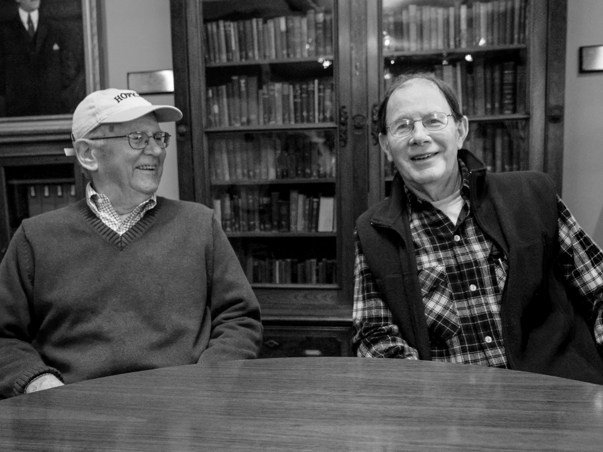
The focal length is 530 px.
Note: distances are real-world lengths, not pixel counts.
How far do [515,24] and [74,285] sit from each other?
7.09 feet

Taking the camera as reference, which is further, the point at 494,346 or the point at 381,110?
the point at 381,110

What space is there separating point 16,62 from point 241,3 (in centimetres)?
140

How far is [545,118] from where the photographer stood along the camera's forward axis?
232 centimetres

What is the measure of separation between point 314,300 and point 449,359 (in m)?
1.29

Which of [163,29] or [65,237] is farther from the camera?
[163,29]

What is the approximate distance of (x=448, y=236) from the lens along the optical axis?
1355 mm

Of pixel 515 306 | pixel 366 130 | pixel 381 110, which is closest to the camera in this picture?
pixel 515 306

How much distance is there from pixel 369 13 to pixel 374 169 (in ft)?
2.30

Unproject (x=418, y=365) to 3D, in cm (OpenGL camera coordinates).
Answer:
(21, -25, -96)

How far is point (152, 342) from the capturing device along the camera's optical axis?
4.39 ft

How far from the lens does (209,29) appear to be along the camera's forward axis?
2596 millimetres

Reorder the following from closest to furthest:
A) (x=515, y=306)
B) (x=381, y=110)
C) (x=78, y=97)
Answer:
(x=515, y=306) → (x=381, y=110) → (x=78, y=97)

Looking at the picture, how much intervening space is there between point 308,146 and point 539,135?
107cm

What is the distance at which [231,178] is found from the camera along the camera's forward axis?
8.90ft

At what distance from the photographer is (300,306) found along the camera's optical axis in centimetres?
254

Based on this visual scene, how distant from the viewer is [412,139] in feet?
4.54

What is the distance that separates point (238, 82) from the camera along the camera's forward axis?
2688 millimetres

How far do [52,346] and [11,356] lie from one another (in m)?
0.13

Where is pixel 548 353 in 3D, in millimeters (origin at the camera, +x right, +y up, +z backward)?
(572, -294, -1213)

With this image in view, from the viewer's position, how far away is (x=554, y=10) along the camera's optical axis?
2243mm

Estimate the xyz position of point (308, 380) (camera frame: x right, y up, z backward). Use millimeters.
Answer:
(11, -260, -887)

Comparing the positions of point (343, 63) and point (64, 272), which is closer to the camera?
point (64, 272)
